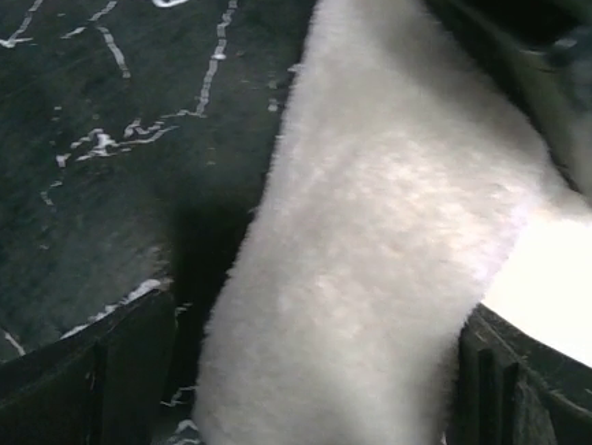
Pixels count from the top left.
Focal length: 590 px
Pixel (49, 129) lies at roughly 6.9 inches from the camera.
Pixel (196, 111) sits 6.9 inches from the camera.
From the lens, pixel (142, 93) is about 6.9 inches away.
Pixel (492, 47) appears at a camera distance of 4.4 inches.
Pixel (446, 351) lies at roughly 5.0 inches from the camera.
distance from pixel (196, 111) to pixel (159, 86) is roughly 0.5 inches
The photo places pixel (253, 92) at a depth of 6.9 inches.
